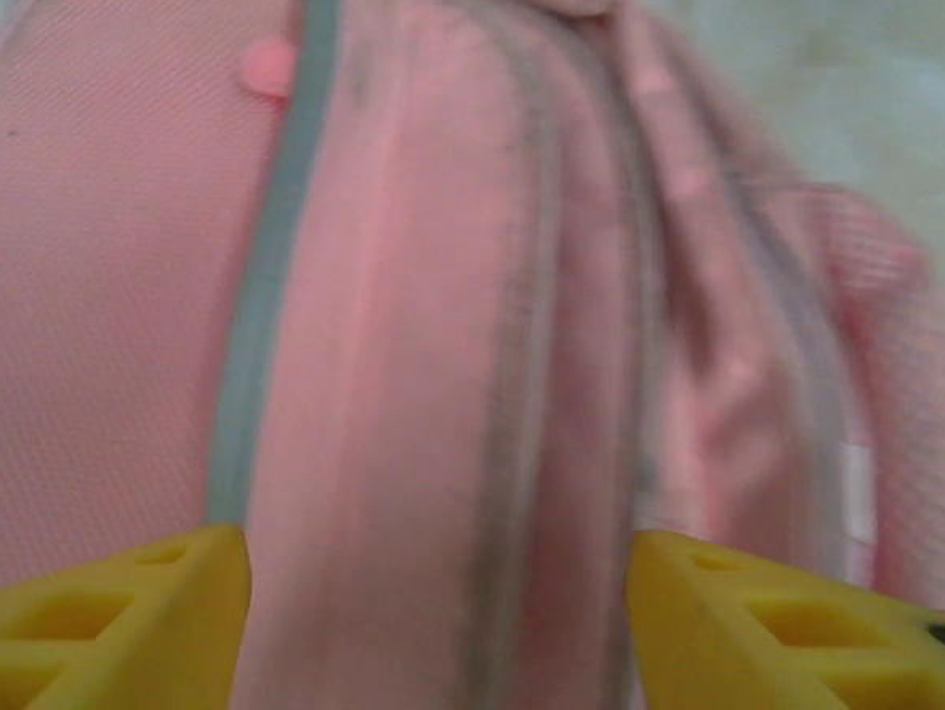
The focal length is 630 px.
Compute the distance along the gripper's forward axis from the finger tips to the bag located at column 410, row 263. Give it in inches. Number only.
2.1
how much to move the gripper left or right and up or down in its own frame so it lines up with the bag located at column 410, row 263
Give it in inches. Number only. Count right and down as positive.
[-0.2, -1.1]
